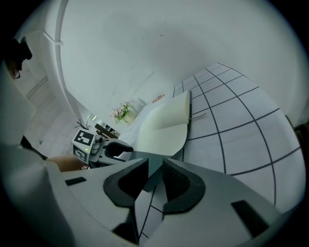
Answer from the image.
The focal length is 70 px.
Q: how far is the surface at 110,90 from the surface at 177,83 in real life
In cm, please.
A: The distance is about 59.5cm.
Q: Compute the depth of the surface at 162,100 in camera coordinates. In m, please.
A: The surface at 162,100 sits about 0.388m away.
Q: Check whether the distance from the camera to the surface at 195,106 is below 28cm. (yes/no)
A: yes
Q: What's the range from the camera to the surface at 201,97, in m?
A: The surface at 201,97 sits about 0.184m away.
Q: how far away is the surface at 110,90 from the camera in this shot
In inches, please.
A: About 23.4in from the camera.
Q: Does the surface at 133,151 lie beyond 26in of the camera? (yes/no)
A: no
